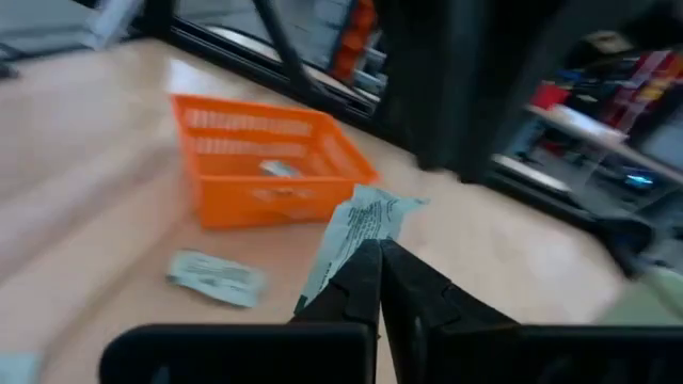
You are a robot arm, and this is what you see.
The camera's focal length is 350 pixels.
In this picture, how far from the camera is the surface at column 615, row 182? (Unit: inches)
About 134.6 inches.
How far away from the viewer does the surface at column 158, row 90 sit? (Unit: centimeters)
About 38.6 centimeters.
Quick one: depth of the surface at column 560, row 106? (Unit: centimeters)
About 213.7 centimeters.
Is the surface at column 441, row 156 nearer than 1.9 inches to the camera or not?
No.
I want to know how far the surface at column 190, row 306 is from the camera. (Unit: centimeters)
About 20.4 centimeters.
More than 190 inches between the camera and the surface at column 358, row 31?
No.
